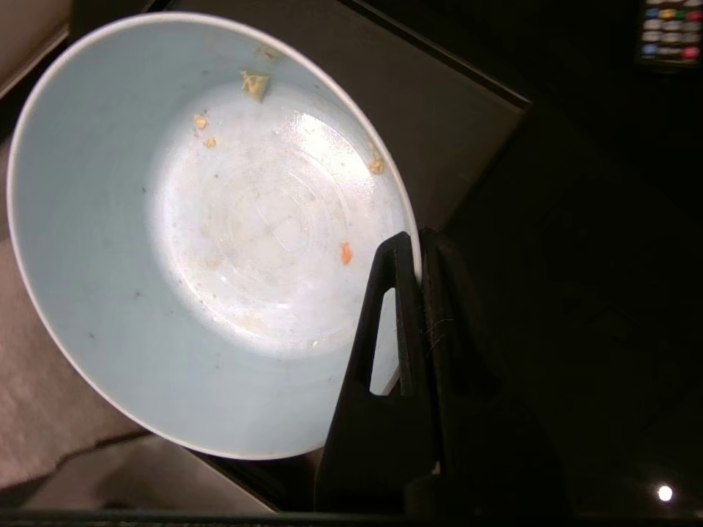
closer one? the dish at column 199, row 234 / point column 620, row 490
the dish at column 199, row 234
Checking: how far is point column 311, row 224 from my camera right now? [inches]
7 inches
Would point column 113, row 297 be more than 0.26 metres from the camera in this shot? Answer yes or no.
no
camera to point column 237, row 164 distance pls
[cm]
18 centimetres
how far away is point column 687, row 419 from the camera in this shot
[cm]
33 centimetres
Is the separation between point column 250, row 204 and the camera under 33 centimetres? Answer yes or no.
yes
